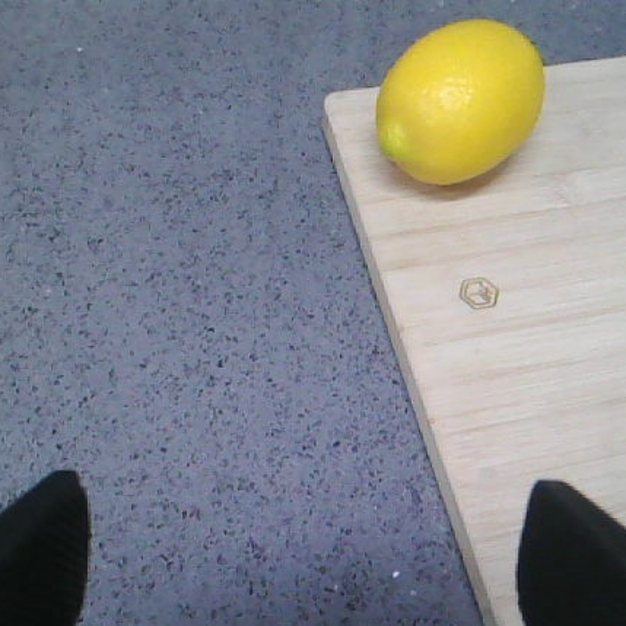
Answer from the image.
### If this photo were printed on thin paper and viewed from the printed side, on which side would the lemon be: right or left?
right

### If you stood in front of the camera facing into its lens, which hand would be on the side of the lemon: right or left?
left

